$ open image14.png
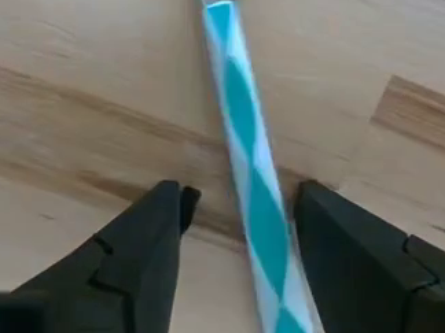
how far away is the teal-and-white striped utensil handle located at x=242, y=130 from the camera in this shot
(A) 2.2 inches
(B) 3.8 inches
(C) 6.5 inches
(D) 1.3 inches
B
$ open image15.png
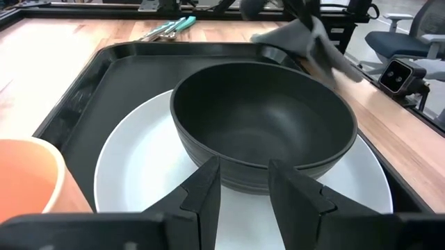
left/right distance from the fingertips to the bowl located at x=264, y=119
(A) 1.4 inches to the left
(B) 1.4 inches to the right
B
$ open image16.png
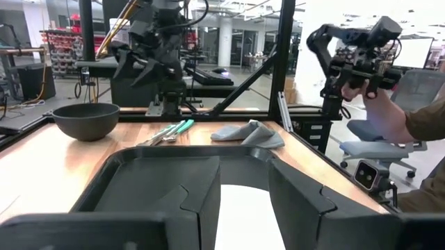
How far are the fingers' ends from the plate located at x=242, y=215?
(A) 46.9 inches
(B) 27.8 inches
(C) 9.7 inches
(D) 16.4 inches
C
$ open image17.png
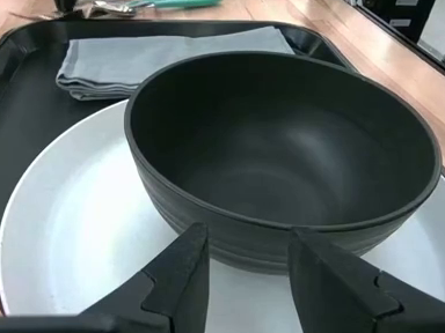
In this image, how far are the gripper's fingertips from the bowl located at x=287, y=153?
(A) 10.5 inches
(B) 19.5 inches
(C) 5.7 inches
C
